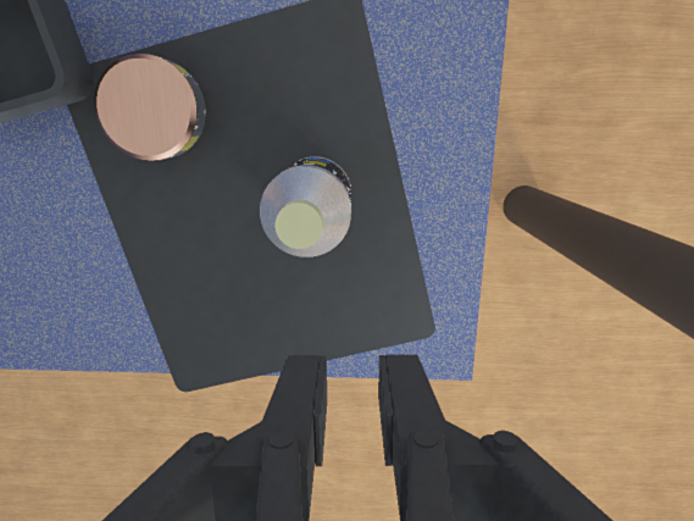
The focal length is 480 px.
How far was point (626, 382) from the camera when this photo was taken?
1.20 meters

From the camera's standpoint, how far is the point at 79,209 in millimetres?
453

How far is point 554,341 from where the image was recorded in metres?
1.18

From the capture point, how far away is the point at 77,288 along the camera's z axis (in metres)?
0.48

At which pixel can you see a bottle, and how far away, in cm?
[304, 211], 30.3 cm

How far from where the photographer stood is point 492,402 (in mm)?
1224

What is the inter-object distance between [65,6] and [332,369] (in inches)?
15.96

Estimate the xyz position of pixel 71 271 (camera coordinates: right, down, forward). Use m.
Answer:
(-0.270, 0.011, 0.471)

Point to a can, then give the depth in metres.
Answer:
(149,106), 0.392 metres

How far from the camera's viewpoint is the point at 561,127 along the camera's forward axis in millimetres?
1035

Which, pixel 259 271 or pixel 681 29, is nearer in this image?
pixel 259 271

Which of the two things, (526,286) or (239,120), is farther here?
(526,286)

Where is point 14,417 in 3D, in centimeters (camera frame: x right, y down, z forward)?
(-86.3, 40.7, 125.2)

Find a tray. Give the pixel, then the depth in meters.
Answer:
(14, 50), 0.411 meters

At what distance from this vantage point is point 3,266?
470 mm

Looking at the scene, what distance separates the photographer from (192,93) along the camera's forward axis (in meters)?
0.39

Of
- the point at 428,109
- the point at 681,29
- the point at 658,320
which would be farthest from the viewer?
the point at 658,320

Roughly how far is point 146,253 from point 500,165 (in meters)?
0.82

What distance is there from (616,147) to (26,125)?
1.08 m

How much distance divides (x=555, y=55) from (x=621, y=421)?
906mm
